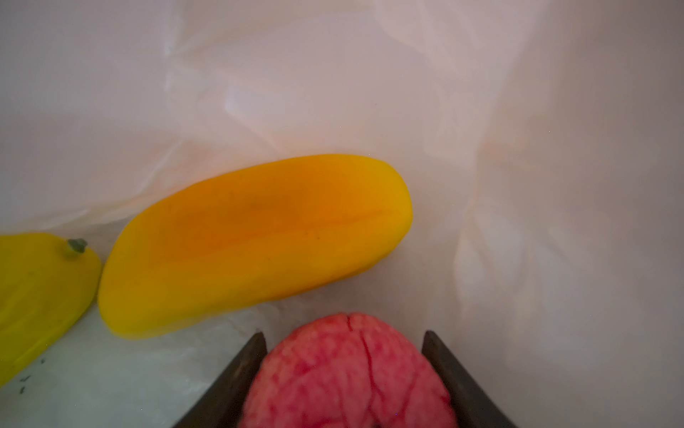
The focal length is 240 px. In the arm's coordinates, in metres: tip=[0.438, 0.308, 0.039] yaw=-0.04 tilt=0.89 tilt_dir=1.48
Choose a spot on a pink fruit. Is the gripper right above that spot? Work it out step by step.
Pink fruit: at (348, 373)
Where the gripper would land: (341, 345)
Error right in the image ≈ 0.000 m
Error up in the image ≈ -0.004 m
Image right, in the arm's axes = (cos(yaw), sin(yaw)) = (cos(-0.04), sin(-0.04)) = (0.999, -0.040)
Image up, in the arm's axes = (-sin(yaw), cos(yaw)) = (0.040, 0.999)
Move = error right · image right + error up · image up = 0.000 · (0.999, -0.040) + (-0.004) · (0.040, 0.999) = (0.000, -0.004) m
Target = tip + move = (0.438, 0.308) + (0.000, -0.004) = (0.438, 0.304) m
Length of the move = √(0.000² + (-0.004)²) = 0.004 m
Lined up (within 0.02 m)? 0.004 < 0.02, so yes
